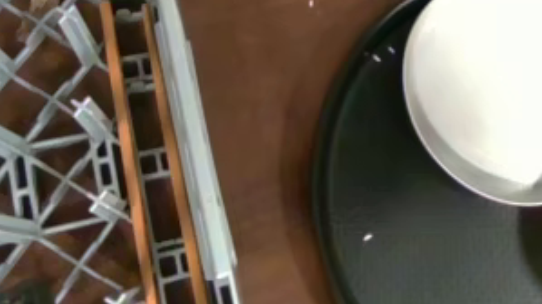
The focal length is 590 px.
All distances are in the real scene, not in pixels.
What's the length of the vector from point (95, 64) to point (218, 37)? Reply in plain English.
Somewhere around 8.9 cm.
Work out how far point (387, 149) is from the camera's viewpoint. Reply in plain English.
About 43.6 cm.
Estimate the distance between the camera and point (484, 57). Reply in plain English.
Somewhere near 45.4 cm.
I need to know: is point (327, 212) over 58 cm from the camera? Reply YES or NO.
NO.
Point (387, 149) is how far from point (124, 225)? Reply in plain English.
About 19.0 cm.
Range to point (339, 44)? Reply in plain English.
That's 45.2 cm.
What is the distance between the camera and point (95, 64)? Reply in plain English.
41.3 cm.
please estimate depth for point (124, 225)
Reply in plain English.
Depth: 40.1 cm.
